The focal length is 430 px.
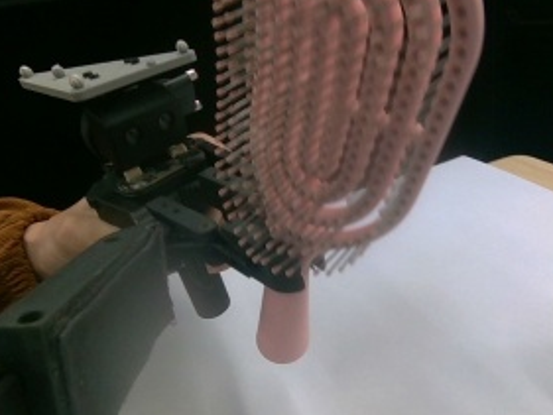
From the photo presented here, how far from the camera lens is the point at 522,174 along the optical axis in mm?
553

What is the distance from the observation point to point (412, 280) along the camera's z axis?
0.375m

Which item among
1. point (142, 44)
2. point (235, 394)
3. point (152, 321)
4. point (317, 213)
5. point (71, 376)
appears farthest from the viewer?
point (142, 44)

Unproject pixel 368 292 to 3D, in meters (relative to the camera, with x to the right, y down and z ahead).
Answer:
(0.083, 0.076, 0.375)

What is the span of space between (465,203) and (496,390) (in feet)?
0.858

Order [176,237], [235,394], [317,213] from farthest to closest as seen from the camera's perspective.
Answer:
[235,394] → [176,237] → [317,213]

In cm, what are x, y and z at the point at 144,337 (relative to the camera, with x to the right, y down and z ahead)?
(-2.3, 2.3, 7.9)

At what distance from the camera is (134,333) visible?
0.248 ft

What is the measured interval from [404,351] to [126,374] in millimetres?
272

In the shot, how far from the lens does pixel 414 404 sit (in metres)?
0.264

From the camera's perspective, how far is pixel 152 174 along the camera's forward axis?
0.230 meters

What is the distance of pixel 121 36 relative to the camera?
3.666 ft

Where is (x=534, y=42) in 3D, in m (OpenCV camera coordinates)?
(0.774, -0.499, 1.201)

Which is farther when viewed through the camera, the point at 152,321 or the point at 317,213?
the point at 317,213

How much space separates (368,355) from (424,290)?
85mm

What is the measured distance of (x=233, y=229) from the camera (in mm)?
176

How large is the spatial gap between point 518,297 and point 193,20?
109.5 cm

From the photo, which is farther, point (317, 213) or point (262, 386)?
point (262, 386)

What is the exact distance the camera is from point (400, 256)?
0.413 meters

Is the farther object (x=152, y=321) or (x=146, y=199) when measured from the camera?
(x=146, y=199)

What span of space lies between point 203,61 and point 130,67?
106.2cm

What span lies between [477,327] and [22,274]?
1.023ft

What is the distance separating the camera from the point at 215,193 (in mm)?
231
